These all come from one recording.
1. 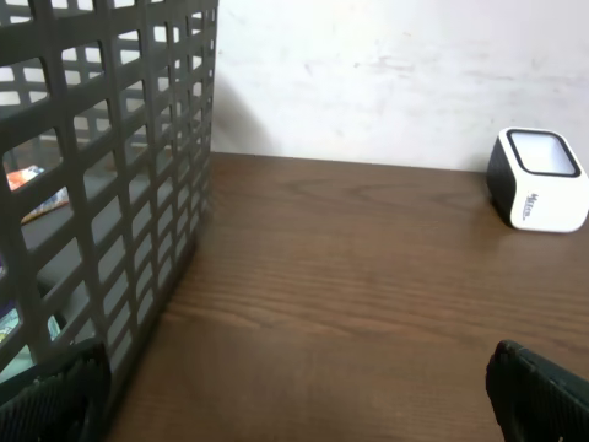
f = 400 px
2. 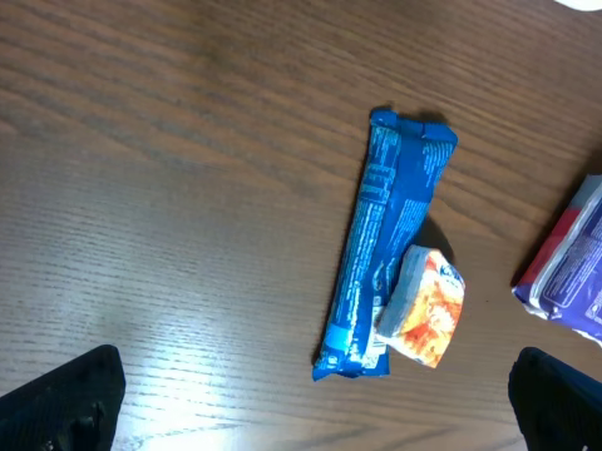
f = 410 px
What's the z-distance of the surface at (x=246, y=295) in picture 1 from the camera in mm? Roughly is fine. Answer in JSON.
{"value_mm": 352}
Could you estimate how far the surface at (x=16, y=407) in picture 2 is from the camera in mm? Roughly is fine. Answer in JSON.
{"value_mm": 69}
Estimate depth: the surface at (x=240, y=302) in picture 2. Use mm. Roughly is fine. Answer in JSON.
{"value_mm": 289}
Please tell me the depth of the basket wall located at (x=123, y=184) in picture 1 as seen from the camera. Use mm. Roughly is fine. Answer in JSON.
{"value_mm": 197}
